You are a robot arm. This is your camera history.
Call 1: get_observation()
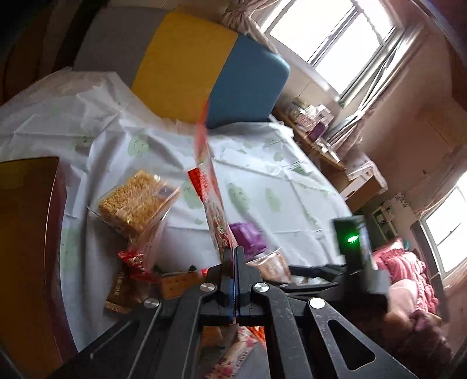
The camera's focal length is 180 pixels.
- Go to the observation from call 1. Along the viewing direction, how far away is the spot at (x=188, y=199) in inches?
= 10.9
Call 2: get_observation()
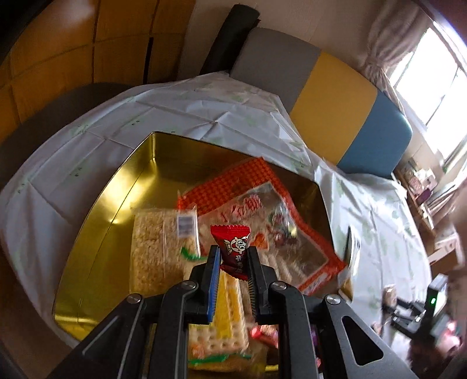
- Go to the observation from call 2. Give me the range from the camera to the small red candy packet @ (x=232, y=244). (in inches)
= 4.5
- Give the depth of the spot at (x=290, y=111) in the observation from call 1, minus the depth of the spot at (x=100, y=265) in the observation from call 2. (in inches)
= 39.0
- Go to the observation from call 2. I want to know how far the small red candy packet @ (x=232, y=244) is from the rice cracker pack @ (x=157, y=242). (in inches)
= 3.9
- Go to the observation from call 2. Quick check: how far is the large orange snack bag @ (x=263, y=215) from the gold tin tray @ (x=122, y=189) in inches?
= 7.2
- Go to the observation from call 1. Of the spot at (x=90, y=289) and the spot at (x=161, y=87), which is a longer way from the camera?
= spot at (x=161, y=87)
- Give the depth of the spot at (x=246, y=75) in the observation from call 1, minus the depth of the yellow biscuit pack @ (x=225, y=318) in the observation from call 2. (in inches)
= 24.0
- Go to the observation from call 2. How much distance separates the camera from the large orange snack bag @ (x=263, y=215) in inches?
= 8.7
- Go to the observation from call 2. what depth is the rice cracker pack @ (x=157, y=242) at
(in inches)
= 6.8
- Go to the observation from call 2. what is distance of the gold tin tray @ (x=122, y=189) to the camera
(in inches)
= 8.0
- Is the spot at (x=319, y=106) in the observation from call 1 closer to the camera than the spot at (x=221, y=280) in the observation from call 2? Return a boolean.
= False
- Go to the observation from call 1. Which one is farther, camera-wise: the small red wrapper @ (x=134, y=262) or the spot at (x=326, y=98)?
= spot at (x=326, y=98)
